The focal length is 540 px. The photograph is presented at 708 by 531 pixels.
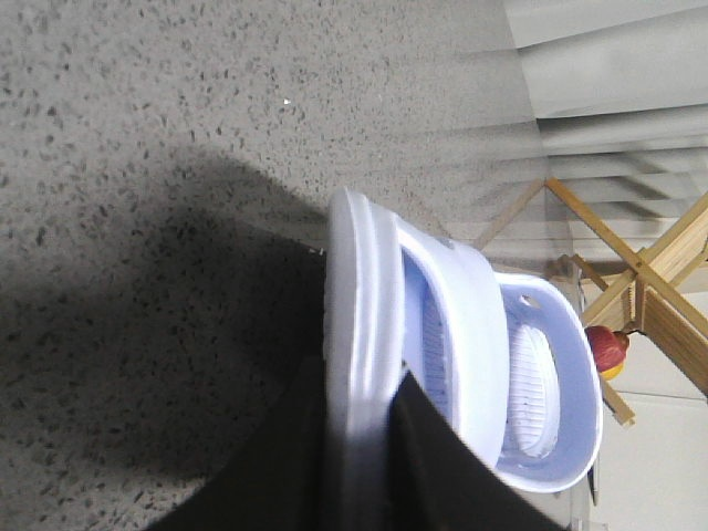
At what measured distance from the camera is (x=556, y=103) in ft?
2.497

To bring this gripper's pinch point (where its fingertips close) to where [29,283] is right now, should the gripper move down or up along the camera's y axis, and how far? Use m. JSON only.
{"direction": "up", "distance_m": 0.024}

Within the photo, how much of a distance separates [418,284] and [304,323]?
3.49 inches

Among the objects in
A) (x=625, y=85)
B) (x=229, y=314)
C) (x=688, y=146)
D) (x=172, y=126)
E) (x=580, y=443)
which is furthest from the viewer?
(x=688, y=146)

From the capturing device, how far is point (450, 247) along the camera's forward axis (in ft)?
0.548

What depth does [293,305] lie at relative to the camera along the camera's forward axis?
219 mm

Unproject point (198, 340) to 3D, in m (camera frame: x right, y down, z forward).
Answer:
(-0.049, 0.030, 0.170)

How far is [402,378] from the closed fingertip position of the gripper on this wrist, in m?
0.019

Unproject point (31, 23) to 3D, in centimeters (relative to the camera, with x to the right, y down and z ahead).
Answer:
(-7.2, -4.9, 12.3)

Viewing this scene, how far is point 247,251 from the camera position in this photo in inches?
7.56

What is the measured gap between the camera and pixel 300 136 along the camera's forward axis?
0.223 meters

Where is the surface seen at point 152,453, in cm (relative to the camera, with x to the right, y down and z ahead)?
(-5.7, 5.9, 15.4)

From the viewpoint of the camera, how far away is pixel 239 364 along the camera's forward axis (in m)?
0.189

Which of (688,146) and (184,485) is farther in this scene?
(688,146)

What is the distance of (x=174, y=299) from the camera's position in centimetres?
16.1

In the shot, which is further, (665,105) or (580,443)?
(665,105)

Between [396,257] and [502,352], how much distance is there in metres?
0.066

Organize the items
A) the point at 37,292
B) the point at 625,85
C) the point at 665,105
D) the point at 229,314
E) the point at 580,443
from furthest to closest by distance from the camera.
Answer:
the point at 665,105 → the point at 625,85 → the point at 580,443 → the point at 229,314 → the point at 37,292

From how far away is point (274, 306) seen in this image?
20.7cm

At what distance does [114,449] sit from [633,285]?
0.857m

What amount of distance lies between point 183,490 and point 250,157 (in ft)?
0.358

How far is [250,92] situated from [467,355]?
118mm

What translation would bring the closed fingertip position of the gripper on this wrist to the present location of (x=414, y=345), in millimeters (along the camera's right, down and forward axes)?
(17, -5, 35)

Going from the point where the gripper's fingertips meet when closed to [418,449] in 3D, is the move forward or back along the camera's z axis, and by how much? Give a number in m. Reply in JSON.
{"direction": "back", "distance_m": 0.037}

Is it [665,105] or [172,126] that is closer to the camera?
[172,126]

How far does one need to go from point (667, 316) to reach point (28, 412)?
90.6 cm

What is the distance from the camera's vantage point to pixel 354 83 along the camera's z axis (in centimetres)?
26.6
